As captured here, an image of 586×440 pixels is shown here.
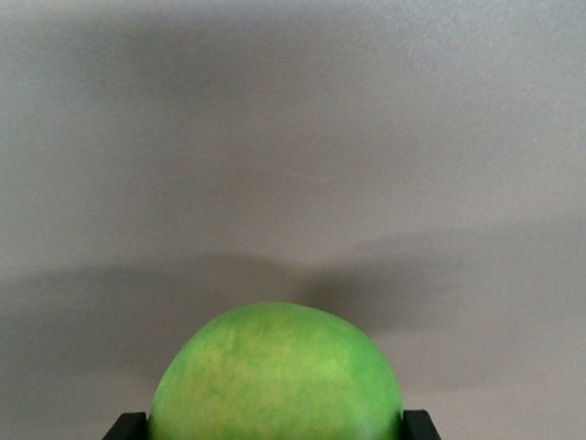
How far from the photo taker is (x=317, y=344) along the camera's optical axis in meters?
0.143

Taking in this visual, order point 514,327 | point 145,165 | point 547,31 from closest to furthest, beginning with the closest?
point 547,31
point 145,165
point 514,327

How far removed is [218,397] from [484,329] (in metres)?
0.138

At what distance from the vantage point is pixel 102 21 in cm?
17.7

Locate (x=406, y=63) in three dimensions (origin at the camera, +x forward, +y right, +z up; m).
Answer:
(0.179, 0.040, 0.055)

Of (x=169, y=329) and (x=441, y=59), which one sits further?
(x=169, y=329)

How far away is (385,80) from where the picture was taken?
0.596 feet

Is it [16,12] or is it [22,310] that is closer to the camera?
[16,12]

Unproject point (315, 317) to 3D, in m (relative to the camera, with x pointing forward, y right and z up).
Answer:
(0.156, 0.007, -0.030)

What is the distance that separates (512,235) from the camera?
0.203m

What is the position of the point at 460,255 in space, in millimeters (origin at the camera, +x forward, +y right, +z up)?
(207, 70, -15)

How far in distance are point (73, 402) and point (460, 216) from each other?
20.1cm

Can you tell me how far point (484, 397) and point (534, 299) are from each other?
0.057 metres

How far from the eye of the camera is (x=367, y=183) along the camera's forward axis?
197 millimetres

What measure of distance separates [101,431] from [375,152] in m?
0.193

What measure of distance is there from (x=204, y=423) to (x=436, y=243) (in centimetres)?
12.0

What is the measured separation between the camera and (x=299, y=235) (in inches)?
8.12

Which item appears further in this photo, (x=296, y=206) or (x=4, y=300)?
(x=4, y=300)

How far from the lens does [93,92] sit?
0.612 ft

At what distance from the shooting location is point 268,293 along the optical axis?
217 mm

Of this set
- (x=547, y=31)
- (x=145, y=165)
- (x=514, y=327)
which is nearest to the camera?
(x=547, y=31)

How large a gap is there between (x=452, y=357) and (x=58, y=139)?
0.623 ft

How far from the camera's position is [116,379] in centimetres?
23.7
